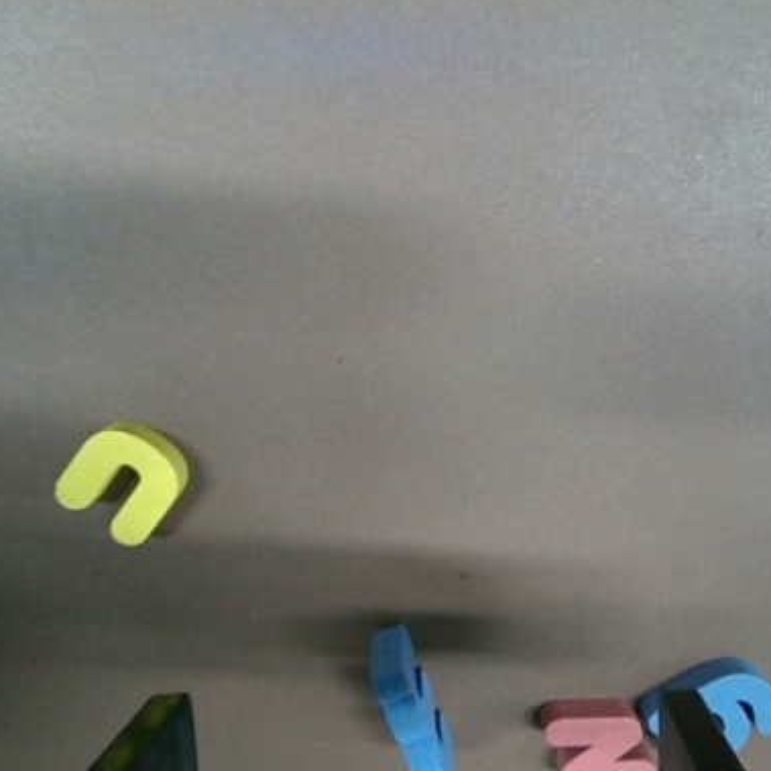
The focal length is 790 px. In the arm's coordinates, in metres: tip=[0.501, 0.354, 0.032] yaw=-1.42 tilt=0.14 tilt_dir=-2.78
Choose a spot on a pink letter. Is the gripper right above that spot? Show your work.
Pink letter: at (603, 759)
Spot straight below the gripper: (431, 616)
Gap right in the picture ≈ 0.043 m
Gap up in the picture ≈ -0.040 m
Picture right, in the arm's axes = (cos(yaw), sin(yaw)) = (cos(-1.42), sin(-1.42)) = (0.150, -0.989)
Picture up, in the arm's axes = (-sin(yaw), cos(yaw)) = (0.989, 0.150)
Move = gap right × picture right + gap up × picture up = 0.043 × (0.150, -0.989) + (-0.040) × (0.989, 0.150) = (-0.033, -0.049) m
New position = tip + move = (0.501, 0.354) + (-0.033, -0.049) = (0.468, 0.305) m
Distance to move = √((-0.033)² + (-0.049)²) = 0.059 m
Lined up (within 0.02 m)? 0.059 ≥ 0.02, so no
